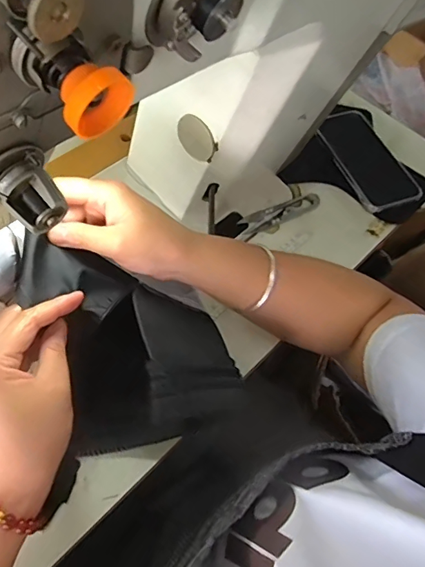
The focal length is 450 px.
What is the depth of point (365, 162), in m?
0.611
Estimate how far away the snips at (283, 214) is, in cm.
57.1
